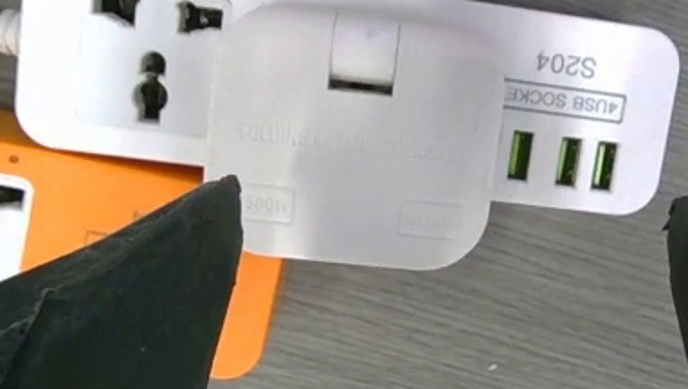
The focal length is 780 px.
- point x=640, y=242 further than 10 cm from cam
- yes
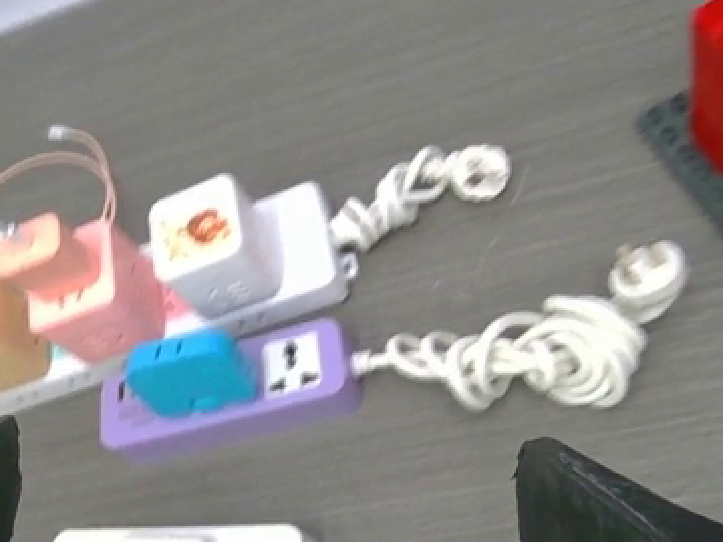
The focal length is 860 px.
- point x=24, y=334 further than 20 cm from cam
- yes
